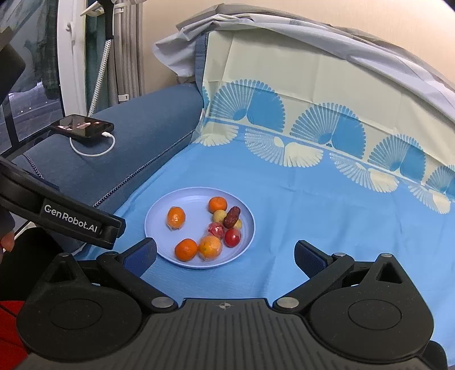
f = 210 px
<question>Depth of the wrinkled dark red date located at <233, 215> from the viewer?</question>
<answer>The range from the camera to the wrinkled dark red date located at <233, 215> is 375 millimetres.</answer>
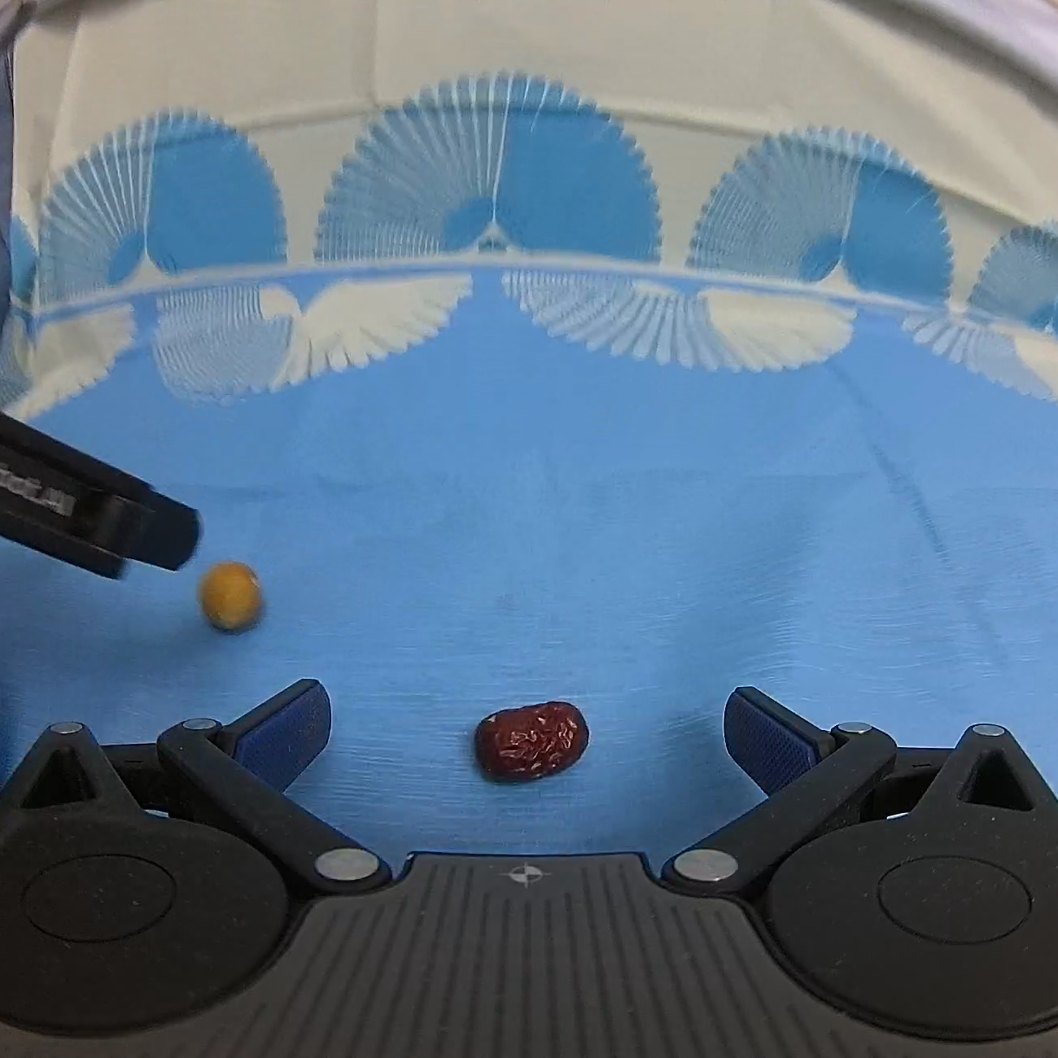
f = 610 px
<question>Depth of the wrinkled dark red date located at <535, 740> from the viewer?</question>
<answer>The range from the camera to the wrinkled dark red date located at <535, 740> is 162 millimetres.</answer>
